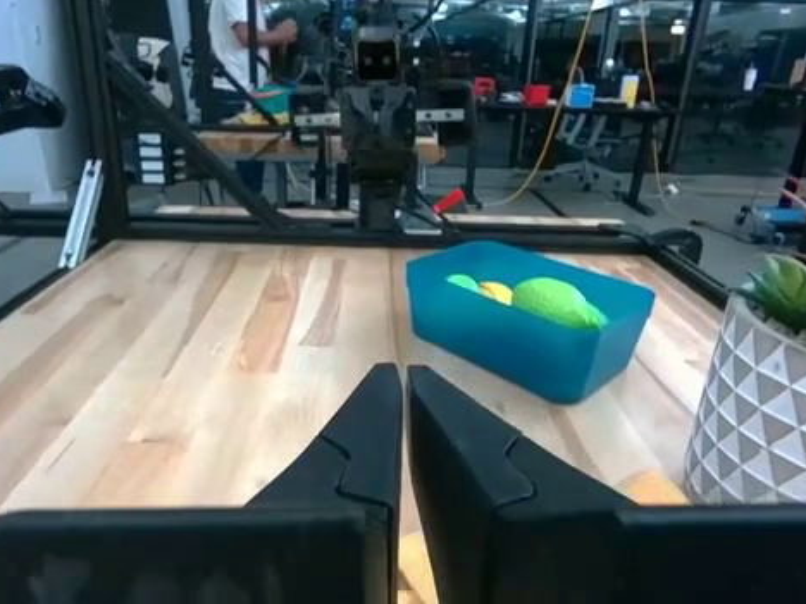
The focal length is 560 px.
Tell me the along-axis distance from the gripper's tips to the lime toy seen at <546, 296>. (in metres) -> 0.322 m
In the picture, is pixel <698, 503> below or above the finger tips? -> Below
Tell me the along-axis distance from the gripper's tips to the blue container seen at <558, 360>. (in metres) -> 0.274 m
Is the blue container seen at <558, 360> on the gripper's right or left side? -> Right
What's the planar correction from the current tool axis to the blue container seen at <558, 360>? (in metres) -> Right: 0.134 m, down: 0.136 m
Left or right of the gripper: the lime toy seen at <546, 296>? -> Right
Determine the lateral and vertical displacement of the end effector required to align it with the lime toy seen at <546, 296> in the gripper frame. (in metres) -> Right: 0.136 m, down: 0.104 m
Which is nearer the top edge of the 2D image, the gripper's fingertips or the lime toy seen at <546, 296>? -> The lime toy seen at <546, 296>
